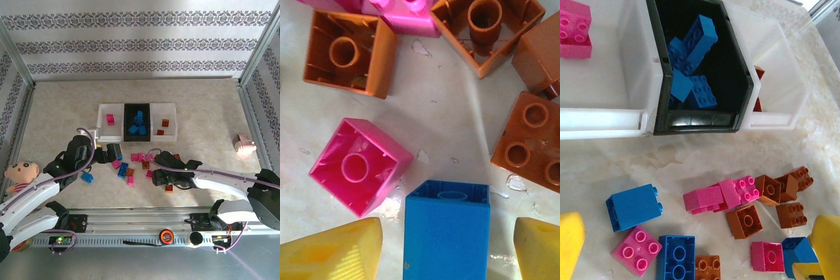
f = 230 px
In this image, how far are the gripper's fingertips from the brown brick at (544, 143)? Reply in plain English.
approx 51 millimeters
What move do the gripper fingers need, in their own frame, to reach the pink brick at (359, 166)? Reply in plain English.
40 millimeters to the left, 18 millimeters up and 20 millimeters forward.
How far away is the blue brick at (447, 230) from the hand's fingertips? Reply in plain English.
approx 11 millimeters
